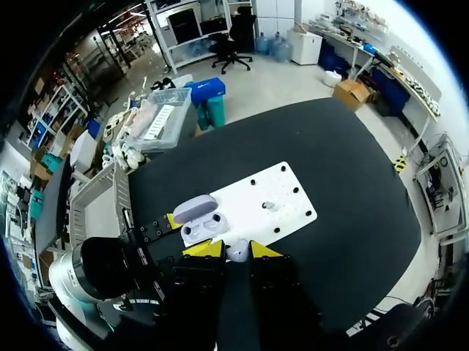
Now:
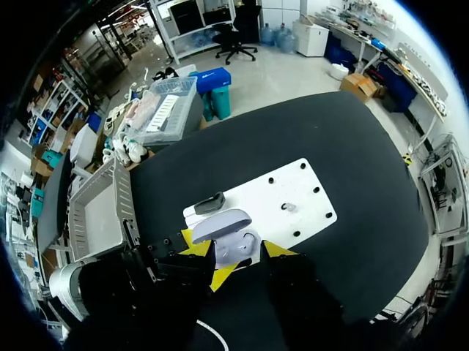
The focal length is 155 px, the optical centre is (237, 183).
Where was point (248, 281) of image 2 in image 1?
[233, 275]
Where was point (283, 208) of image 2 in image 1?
[263, 206]
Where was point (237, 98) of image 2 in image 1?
[232, 107]
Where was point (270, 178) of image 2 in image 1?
[252, 180]
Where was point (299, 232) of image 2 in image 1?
[279, 229]
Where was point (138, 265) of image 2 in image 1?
[132, 244]
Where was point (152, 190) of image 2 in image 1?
[148, 192]
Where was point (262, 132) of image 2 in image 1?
[247, 139]
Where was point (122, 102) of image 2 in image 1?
[120, 110]
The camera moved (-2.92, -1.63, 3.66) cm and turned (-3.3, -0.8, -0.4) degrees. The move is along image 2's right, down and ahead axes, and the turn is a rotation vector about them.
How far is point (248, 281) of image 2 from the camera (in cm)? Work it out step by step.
Match in image 1: (233, 275)
Lens distortion: too large to triangulate
Depth ~ 26.4 cm
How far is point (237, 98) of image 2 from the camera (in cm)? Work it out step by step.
Match in image 1: (232, 107)
Lens distortion: too large to triangulate
Depth ~ 145.7 cm
